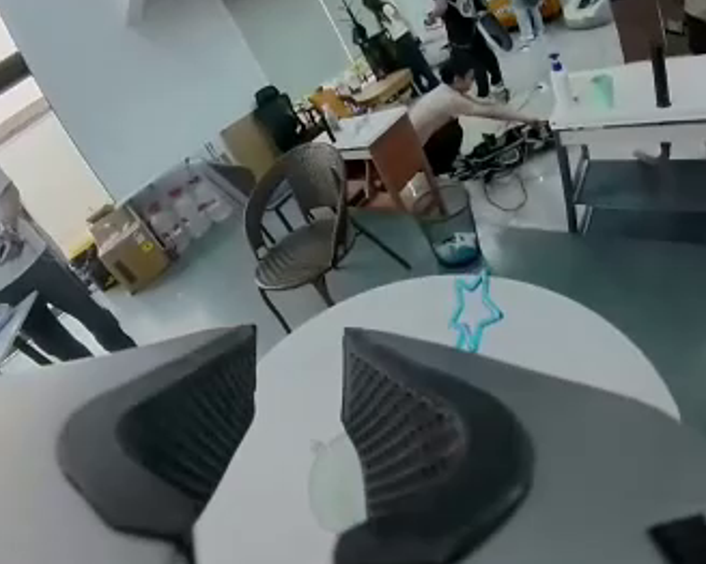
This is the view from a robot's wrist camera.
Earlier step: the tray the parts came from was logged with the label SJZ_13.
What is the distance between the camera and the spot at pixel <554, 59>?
Approx. 77 cm
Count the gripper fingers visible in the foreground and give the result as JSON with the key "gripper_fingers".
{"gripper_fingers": 2}
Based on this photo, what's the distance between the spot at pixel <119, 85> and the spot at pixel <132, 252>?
Approx. 196 cm
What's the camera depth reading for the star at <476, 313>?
Approx. 43 cm
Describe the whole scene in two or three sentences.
A dark two-fingered gripper is held over a round white table in a busy indoor workspace. A blue star-shaped outline and a pale translucent object lie on the table. Behind it are a woven chair, a waste bin, desks, cardboard boxes and several people, one of them crouching near some equipment on the floor.
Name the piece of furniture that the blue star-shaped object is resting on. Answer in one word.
Table
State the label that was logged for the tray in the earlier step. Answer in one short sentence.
The tray was logged with the label SJZ_13.
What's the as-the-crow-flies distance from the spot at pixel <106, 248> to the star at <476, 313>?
Approx. 319 cm
